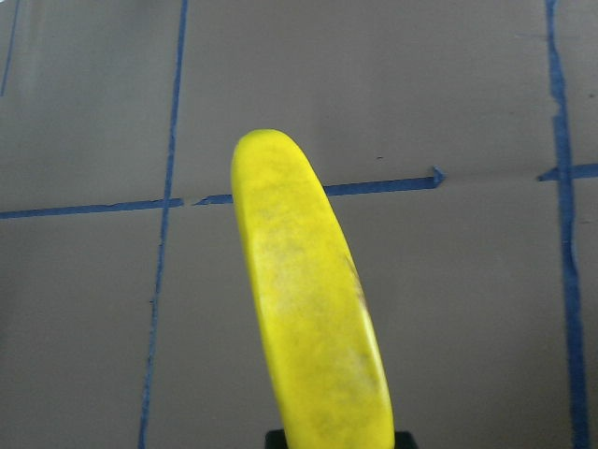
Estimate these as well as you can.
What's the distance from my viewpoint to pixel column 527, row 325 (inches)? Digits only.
12.4

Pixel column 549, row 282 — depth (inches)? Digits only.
12.3

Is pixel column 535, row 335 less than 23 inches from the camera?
yep

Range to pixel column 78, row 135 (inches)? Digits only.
23.7

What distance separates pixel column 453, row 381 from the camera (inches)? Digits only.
13.0

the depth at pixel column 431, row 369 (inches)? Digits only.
13.4

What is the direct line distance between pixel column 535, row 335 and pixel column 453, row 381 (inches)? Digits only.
2.7

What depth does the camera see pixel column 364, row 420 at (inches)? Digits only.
4.8

